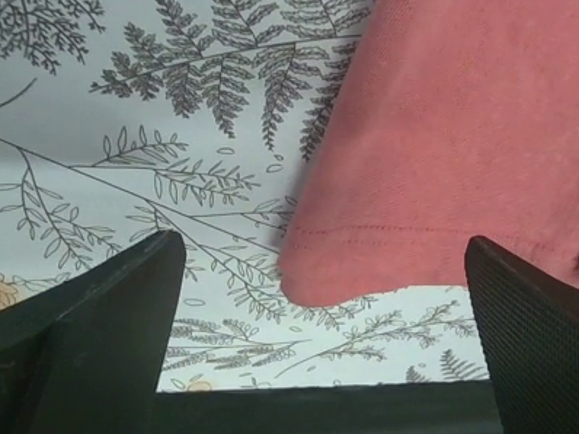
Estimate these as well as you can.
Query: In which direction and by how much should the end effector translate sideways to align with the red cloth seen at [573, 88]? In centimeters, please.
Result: 8.2cm right
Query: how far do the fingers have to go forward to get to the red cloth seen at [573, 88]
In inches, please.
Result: 2.3in
